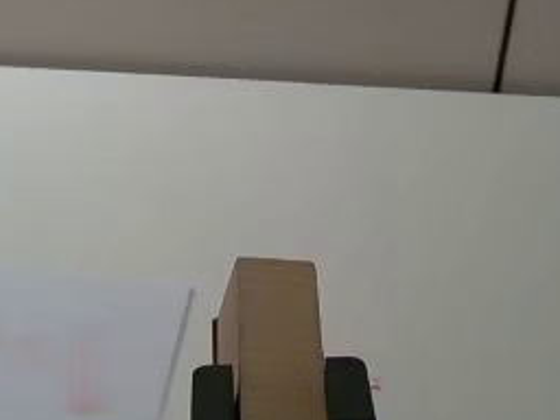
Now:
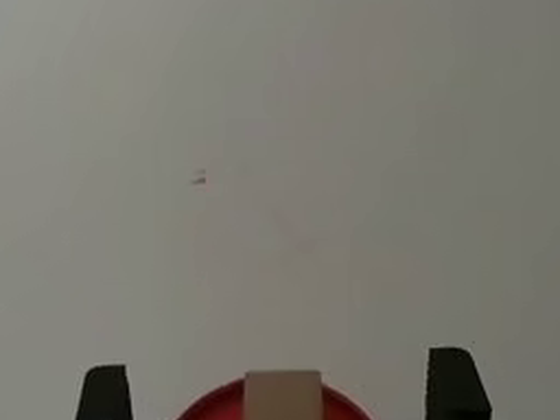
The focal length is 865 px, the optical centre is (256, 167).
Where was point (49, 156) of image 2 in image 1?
hidden
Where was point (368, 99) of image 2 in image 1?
[524, 348]
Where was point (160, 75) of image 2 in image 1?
[342, 299]
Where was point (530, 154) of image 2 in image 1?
out of view
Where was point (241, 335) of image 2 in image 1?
out of view
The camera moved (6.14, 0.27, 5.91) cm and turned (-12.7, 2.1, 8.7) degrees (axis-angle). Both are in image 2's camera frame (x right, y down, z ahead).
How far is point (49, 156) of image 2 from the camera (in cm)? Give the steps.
Match in image 1: hidden, so can't triangulate
Estimated depth ~ 30.5 cm
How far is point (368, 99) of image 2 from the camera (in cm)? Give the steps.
Match in image 1: (524, 348)
Lens distortion: small
With the camera's turn undone = (524, 348) rotated by (12.7, -2.1, -8.7) degrees = (495, 115)
Shift in x = 495 - 368 = 127 px
Pixels from centre = 495 - 256 = 239 px
Depth = (focal length * move right - pixels from centre * move ahead) / shift = (865 * 6.14 - 239 * 5.91) / 127 = (5311.1 - 1412.49) / 127 = 3898.61 / 127 = 30.7 cm
